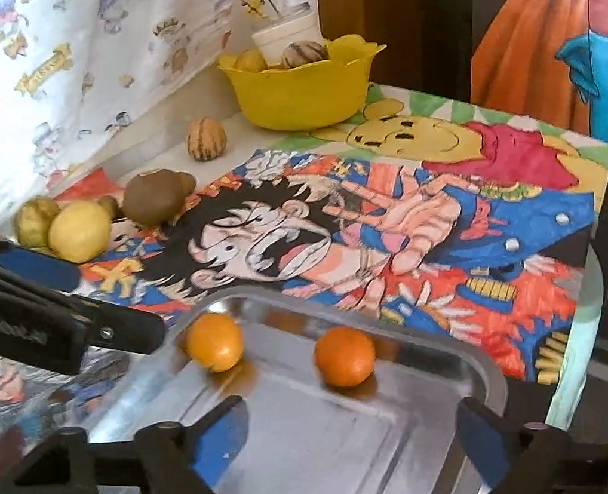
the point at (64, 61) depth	38.7 centimeters
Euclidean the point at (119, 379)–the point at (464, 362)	20.8 centimeters
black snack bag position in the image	not in the image
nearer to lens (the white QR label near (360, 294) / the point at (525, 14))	white QR label not found
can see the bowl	yes
